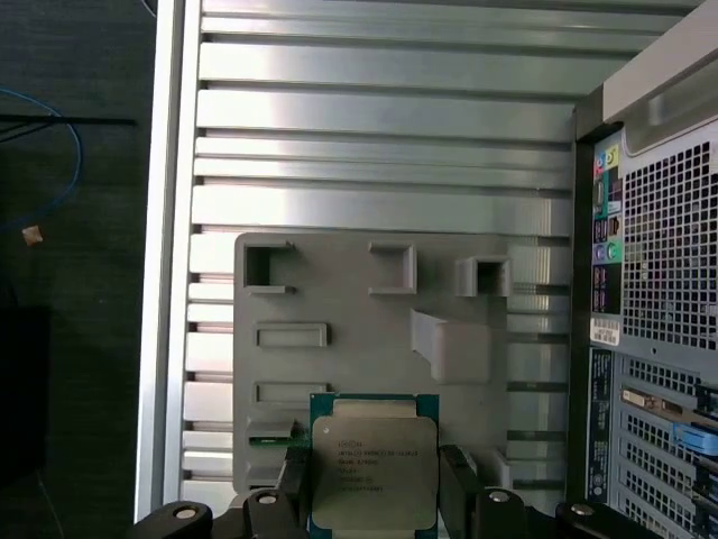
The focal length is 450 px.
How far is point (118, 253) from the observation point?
46.53 inches

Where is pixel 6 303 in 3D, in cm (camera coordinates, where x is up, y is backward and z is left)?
(-7.5, -115.0, 92.7)

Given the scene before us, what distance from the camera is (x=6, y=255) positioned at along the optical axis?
1178 mm

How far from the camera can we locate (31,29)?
3.916 feet

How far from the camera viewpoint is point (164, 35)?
1.195 feet

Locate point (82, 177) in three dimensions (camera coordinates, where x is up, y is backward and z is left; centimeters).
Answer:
(26.2, -118.5, 74.8)

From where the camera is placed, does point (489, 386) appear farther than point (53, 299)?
No

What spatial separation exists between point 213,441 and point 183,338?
87 millimetres

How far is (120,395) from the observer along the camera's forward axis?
1.167 metres

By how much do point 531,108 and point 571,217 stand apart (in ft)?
0.317

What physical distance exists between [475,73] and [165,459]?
40.6 centimetres

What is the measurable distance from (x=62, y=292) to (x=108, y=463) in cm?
47.0

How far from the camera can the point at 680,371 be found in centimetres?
25.7

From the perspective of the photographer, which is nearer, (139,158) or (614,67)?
(614,67)

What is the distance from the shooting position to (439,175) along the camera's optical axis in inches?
14.28

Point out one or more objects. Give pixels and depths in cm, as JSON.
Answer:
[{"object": "cpu", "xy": [373, 463], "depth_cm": 14.4}, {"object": "grey tray", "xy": [349, 305], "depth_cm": 35.4}]

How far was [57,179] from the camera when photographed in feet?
3.885

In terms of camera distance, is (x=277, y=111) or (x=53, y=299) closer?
(x=277, y=111)
